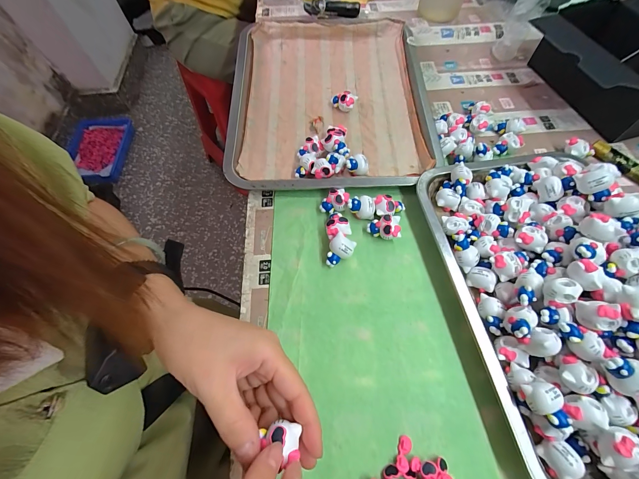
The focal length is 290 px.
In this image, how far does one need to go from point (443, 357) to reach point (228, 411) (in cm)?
18.5

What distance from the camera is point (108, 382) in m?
0.21

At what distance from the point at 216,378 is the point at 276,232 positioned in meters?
0.18

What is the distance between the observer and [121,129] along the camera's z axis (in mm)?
1533

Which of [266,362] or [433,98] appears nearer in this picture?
[266,362]

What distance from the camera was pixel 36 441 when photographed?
0.19m

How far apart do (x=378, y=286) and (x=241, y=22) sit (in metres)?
0.92

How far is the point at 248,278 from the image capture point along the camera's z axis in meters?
0.29

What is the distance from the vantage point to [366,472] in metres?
0.21

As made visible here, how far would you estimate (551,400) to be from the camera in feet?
0.66

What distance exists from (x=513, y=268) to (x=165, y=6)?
1.01 metres

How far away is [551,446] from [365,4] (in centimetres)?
65.7

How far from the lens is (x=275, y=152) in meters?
0.37

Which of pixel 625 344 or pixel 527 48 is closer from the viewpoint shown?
pixel 625 344

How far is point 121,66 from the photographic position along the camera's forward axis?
165.1 centimetres

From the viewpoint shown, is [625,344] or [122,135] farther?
[122,135]

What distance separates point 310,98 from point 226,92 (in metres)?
0.63

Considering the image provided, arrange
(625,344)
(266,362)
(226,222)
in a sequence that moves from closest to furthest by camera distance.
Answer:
(266,362), (625,344), (226,222)

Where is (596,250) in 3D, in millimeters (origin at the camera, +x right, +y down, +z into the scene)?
(228, 9, 233)

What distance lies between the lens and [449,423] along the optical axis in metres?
0.23

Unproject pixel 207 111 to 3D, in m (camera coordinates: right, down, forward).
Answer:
(-0.493, -0.563, 1.266)

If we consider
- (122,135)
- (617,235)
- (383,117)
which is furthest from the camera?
(122,135)

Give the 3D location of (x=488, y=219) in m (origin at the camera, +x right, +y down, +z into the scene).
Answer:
(0.171, -0.020, 0.288)
